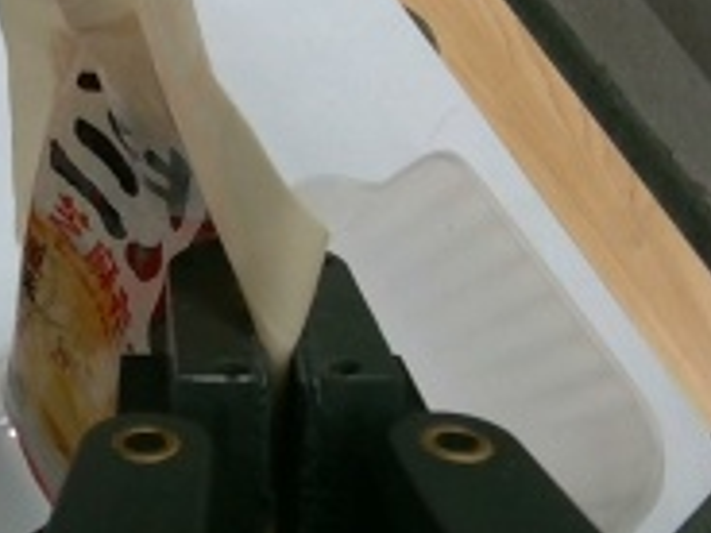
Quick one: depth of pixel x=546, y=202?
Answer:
In camera coordinates, pixel x=546, y=202 has a depth of 45.5 cm.
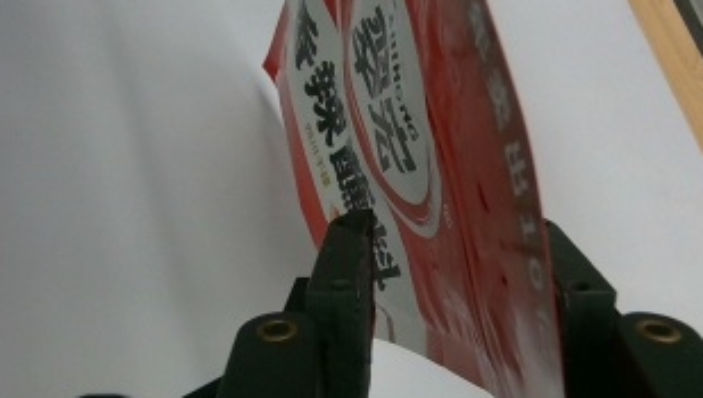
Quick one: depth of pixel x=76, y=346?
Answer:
In camera coordinates, pixel x=76, y=346 has a depth of 23.2 cm.
